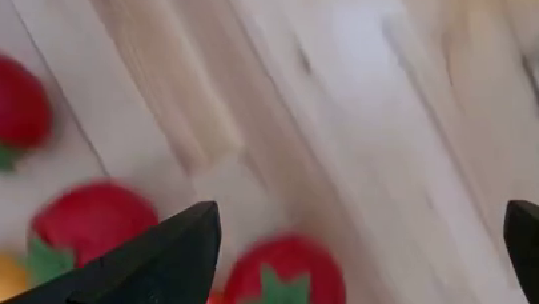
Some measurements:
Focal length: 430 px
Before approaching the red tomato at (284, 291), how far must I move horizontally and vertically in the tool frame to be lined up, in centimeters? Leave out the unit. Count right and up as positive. -3.2, -9.0
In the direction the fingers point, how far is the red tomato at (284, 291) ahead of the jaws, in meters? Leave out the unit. 0.086
